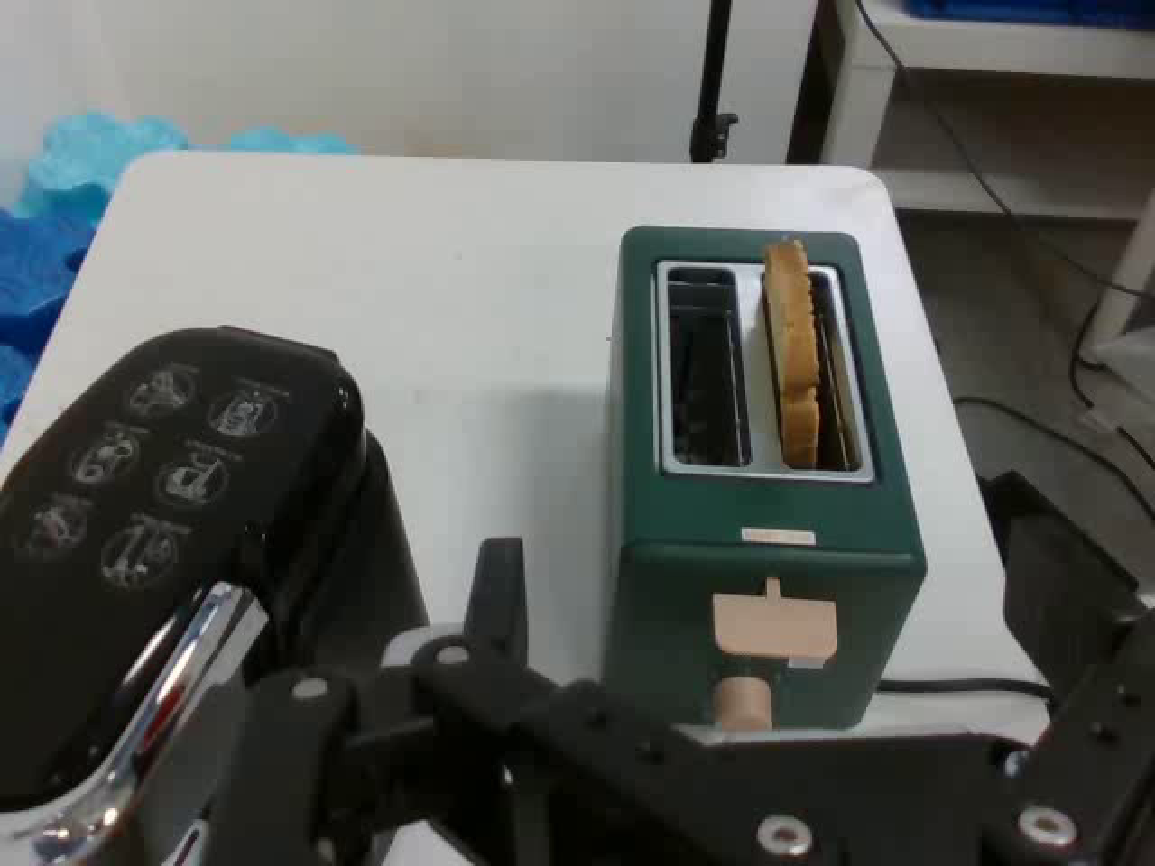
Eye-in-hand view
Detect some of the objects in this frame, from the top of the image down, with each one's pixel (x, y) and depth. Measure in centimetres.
- white shelf: [919, 42], 126.6 cm
- black metal stand: [710, 136], 105.8 cm
- blue plastic object: [266, 139], 100.6 cm
- white shelf: [1049, 147], 156.3 cm
- blue plastic object: [83, 157], 94.2 cm
- blue plastic object: [40, 257], 84.0 cm
- bread slice: [787, 294], 47.8 cm
- blue plastic object: [17, 368], 80.2 cm
- black air fryer: [217, 511], 35.1 cm
- green toaster: [796, 589], 45.4 cm

